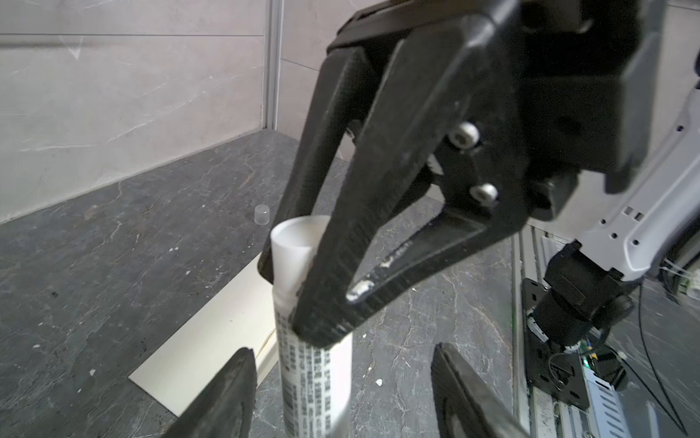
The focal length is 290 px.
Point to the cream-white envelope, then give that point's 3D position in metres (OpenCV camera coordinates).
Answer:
(209,349), at (-0.161, 0.137, 0.335)

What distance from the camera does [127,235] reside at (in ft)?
1.417

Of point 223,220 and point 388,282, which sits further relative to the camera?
point 223,220

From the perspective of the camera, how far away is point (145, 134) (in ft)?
1.849

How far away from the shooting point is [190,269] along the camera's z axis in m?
0.412

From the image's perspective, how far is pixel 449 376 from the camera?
81 mm

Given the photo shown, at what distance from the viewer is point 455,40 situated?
0.192 ft

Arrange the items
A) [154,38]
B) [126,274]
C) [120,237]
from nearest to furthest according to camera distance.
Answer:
[126,274], [120,237], [154,38]

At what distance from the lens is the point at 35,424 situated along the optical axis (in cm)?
25.9

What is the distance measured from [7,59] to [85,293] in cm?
31.5

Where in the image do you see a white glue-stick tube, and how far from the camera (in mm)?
[316, 385], 89 mm

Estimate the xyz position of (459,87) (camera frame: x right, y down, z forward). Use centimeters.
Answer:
(2.3, -2.7, 6.1)

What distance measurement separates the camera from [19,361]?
0.290 metres

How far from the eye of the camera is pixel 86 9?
41.2 centimetres

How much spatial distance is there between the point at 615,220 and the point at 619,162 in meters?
0.362

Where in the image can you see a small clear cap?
(262, 214)

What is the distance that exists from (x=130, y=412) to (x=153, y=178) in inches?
15.95

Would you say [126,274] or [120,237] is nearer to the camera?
[126,274]

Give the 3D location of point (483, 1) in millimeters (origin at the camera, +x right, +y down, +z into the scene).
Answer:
(29, -44, 61)

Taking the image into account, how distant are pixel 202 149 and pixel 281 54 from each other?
1.084 ft
